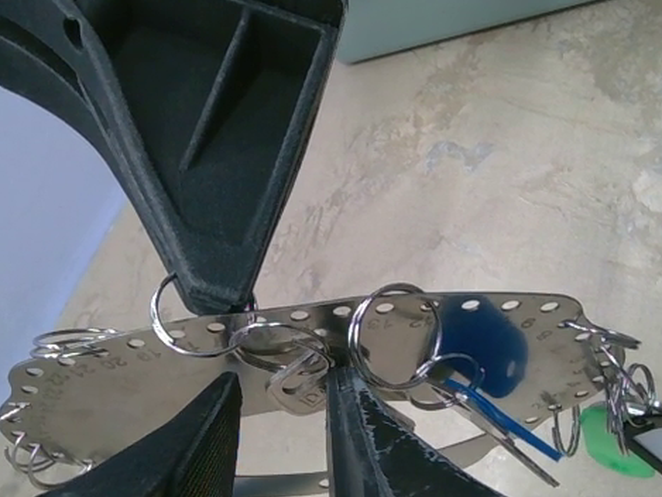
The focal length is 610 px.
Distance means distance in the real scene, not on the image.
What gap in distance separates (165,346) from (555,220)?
311 millimetres

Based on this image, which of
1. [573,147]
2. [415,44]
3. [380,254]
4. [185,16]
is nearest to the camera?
[185,16]

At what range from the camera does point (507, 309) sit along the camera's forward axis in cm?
15.0

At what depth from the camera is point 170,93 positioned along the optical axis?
15.3 centimetres

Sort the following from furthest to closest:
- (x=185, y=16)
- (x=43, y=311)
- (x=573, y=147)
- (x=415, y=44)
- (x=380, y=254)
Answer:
(x=43, y=311) → (x=415, y=44) → (x=380, y=254) → (x=573, y=147) → (x=185, y=16)

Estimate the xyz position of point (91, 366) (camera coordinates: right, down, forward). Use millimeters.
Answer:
(-57, 28, 142)

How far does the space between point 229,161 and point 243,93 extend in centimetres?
2.2

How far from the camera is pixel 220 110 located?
0.494 feet

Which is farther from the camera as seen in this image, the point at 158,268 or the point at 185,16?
the point at 158,268

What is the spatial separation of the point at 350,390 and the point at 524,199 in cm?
31.9

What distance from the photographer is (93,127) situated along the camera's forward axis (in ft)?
0.526

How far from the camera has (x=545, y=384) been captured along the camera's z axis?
0.166 meters

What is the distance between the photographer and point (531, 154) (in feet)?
1.418

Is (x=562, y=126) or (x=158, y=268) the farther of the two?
(x=158, y=268)

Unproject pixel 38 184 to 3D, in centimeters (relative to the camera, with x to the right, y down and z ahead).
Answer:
(-33.8, -7.4, 69.8)

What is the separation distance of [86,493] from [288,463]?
1.112 ft

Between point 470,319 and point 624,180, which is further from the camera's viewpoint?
point 624,180

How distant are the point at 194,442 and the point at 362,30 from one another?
1.808 feet

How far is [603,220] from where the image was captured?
1.219ft

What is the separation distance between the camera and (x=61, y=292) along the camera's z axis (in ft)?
2.361

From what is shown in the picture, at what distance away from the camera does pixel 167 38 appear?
6.43 inches

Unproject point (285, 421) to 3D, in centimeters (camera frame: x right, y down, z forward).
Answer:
(-3.2, 12.0, 41.4)

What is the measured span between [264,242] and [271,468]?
0.989 ft
